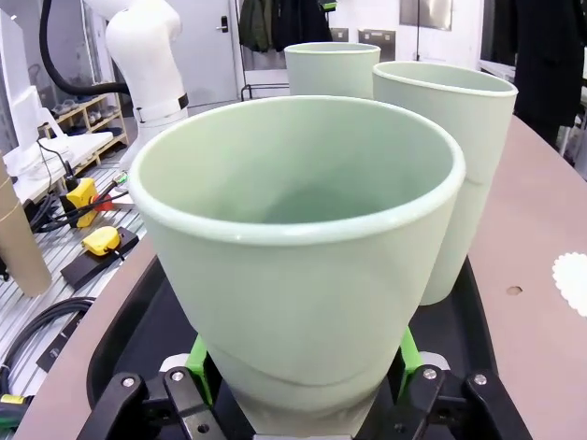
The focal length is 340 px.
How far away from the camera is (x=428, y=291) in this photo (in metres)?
0.223

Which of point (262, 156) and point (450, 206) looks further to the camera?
point (262, 156)

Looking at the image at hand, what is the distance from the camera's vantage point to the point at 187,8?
334.2 cm

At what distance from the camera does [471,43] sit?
317.4cm

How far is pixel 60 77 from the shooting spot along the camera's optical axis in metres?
0.548

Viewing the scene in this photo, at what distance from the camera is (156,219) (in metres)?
0.061

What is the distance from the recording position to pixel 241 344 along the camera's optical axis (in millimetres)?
74

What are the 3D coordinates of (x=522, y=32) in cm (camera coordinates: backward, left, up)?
(-146.6, -136.0, 114.3)

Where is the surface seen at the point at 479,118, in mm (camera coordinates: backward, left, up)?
(-141, -89, 50)

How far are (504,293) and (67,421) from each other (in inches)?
13.52

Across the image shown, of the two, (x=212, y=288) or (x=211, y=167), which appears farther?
(x=211, y=167)

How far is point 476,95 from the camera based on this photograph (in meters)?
0.134

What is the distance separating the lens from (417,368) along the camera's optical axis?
0.099 m

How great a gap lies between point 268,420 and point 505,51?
4.247m

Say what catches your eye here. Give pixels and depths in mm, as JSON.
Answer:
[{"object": "table", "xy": [539, 201], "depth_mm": 344}, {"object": "black tray", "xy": [150, 314], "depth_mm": 242}, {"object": "scalloped white coaster", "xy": [577, 280], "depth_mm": 233}]

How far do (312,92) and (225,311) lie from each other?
0.240m

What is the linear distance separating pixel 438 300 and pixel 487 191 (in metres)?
0.095

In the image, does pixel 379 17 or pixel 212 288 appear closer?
pixel 212 288
